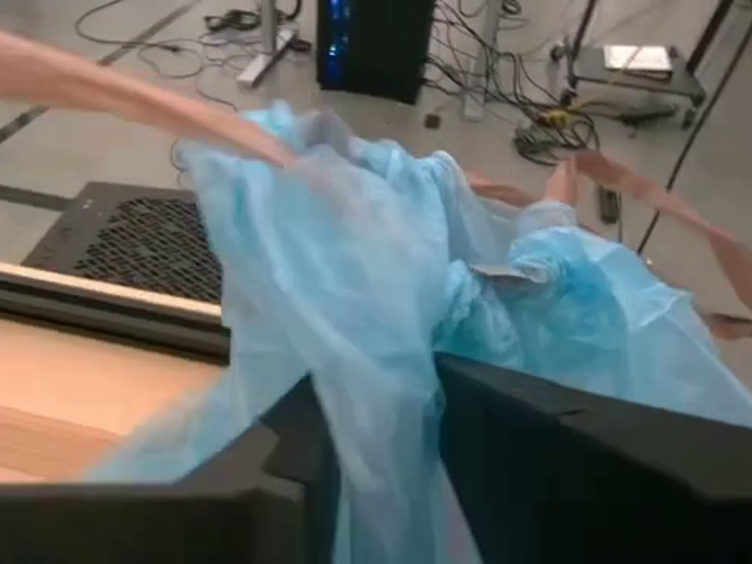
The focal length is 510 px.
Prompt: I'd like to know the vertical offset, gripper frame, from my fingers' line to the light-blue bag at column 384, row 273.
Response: 1.0in up.

